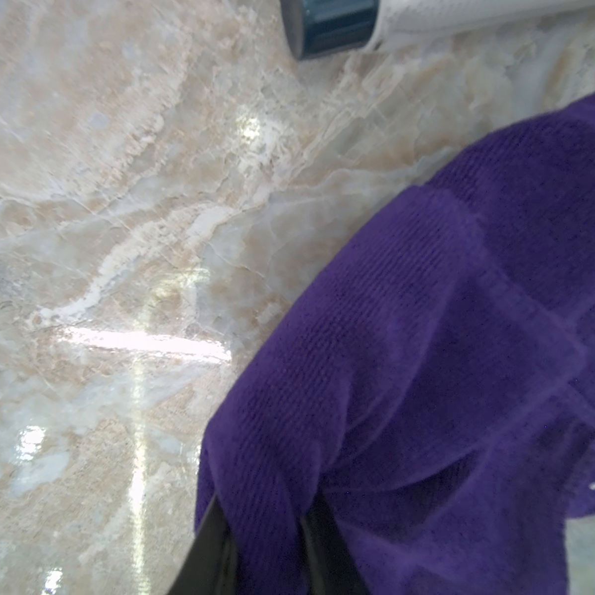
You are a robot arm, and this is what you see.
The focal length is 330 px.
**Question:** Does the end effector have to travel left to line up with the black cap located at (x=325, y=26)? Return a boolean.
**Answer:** false

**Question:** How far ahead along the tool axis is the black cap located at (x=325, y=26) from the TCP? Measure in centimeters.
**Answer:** roughly 3.8 cm

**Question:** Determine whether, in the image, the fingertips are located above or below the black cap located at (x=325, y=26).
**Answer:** below

